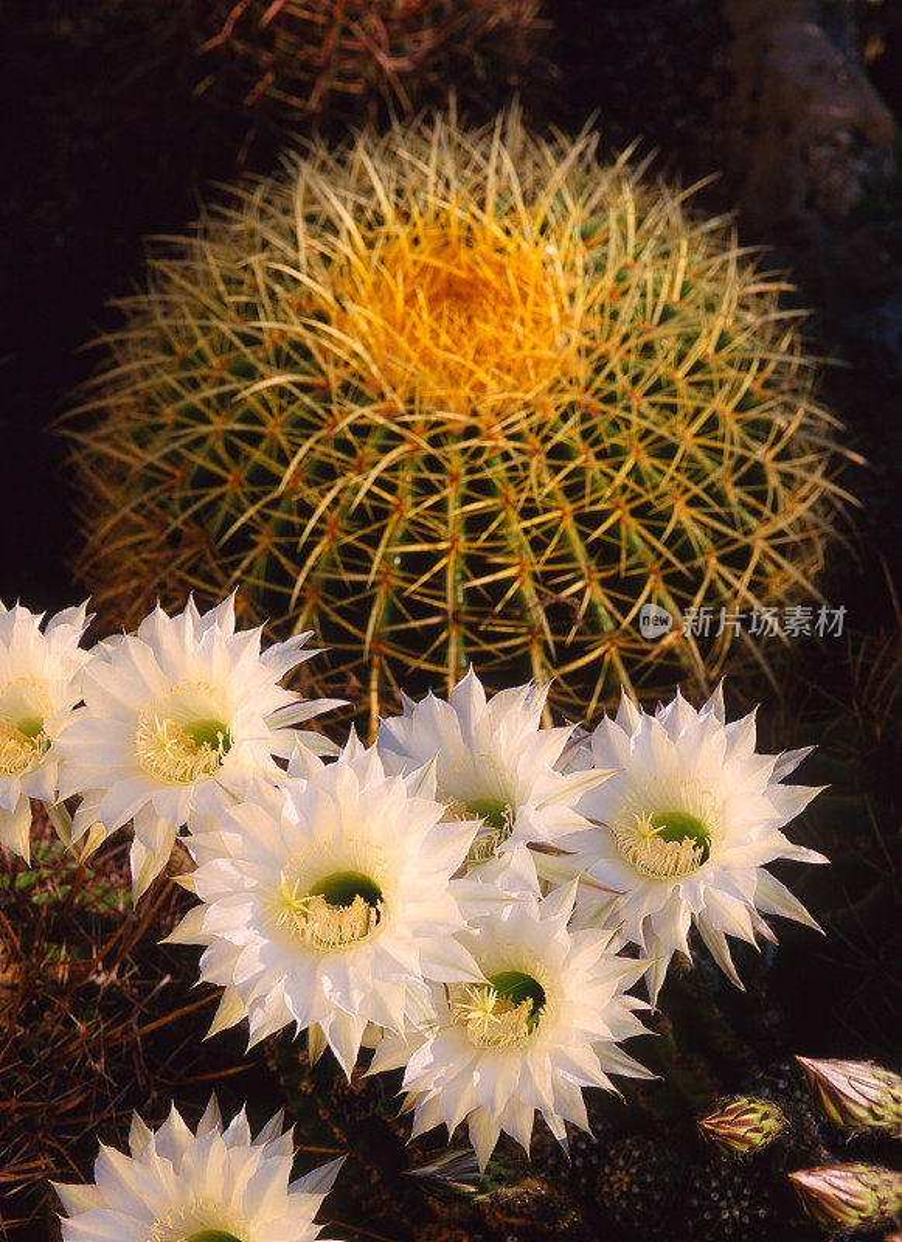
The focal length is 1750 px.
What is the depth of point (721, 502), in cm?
92.0
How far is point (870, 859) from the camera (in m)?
0.864
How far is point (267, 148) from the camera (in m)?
1.251
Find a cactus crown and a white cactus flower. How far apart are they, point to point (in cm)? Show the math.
Cactus crown: at (460, 418), depth ~ 84.4 cm
White cactus flower: at (329, 901), depth ~ 58.2 cm
Difference in the image plane ~ 19.6 cm
Depth difference = 84.4 - 58.2 = 26.2 cm
Straight-line distance = sqrt(difference in the image plane**2 + depth difference**2) = sqrt(19.6**2 + 26.2**2) = 32.7 cm
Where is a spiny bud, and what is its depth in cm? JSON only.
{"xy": [742, 1126], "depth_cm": 58.3}
